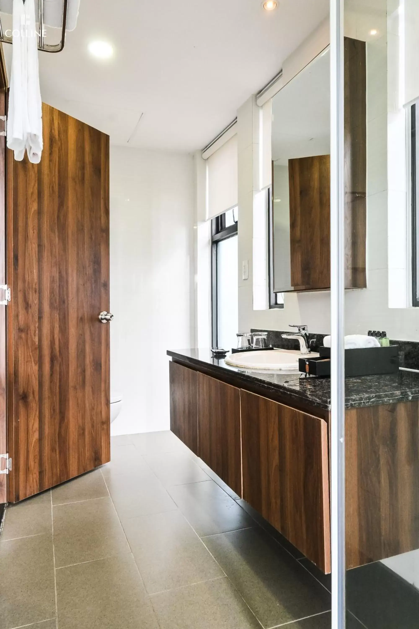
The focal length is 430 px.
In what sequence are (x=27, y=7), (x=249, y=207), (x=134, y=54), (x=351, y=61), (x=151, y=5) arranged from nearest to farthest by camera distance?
(x=351, y=61), (x=27, y=7), (x=151, y=5), (x=134, y=54), (x=249, y=207)

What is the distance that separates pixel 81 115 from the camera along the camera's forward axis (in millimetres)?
3201

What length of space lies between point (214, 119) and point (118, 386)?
2284 millimetres

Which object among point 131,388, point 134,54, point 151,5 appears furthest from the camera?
point 131,388

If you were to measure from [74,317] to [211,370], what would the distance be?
104cm

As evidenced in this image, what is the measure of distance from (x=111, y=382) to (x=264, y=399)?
2442mm

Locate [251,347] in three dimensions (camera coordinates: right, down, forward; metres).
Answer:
(0.24, 0.19, 2.47)

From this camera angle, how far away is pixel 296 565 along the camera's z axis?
5.54ft

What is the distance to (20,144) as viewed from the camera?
1454 mm

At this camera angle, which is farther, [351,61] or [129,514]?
[129,514]

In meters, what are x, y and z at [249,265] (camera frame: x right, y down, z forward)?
(0.28, -0.34, 3.01)

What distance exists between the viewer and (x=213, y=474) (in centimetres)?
273

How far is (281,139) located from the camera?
2293 millimetres

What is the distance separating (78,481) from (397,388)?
240cm

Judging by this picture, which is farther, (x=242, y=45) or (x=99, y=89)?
(x=99, y=89)

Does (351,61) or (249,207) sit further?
(249,207)

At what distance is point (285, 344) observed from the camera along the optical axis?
253cm

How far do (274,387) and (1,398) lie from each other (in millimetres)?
1508

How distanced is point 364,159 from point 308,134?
1.42m

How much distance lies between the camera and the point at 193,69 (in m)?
2.61

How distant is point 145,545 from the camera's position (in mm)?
1885

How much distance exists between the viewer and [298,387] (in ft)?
4.42

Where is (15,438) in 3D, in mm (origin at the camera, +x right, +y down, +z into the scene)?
(-1027, 654, 2299)
